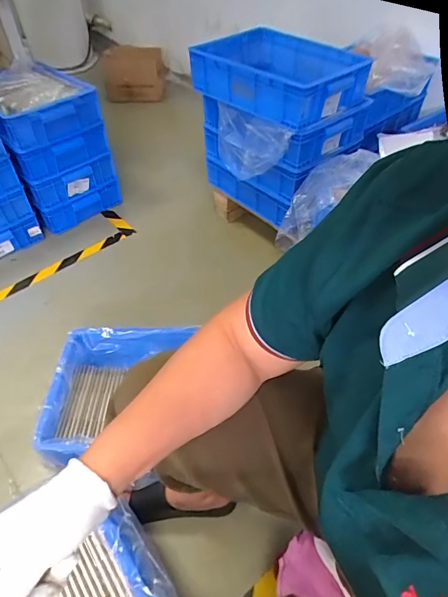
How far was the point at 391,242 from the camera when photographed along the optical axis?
0.24 meters

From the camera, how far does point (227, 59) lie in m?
1.02

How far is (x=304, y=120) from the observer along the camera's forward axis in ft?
3.12

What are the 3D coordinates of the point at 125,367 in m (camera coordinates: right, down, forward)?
(-0.250, 0.174, 0.996)

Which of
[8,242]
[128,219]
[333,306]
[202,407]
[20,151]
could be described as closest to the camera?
[333,306]

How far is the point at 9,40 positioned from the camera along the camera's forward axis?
4.595 ft

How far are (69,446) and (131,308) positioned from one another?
638 millimetres

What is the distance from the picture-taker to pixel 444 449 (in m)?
0.22

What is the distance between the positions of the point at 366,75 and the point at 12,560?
3.919ft

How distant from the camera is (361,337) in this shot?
265 millimetres

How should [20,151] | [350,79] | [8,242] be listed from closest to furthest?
[350,79] < [20,151] < [8,242]

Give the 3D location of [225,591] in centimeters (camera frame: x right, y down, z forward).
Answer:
(0.3, 52.8, 70.9)

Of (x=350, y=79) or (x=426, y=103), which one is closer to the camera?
(x=350, y=79)

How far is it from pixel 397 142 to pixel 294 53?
373 millimetres

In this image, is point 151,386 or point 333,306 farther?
point 151,386

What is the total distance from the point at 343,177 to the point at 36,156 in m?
0.89

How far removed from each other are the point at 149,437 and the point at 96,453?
4.6 centimetres

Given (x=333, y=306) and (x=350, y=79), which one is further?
(x=350, y=79)

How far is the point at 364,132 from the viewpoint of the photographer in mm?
1168

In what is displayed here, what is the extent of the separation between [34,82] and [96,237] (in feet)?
1.73

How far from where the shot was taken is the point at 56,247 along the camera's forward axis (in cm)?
140.1

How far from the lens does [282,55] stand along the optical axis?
3.509ft

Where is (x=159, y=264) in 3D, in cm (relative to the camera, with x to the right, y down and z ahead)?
(-23.2, -12.1, 140.9)
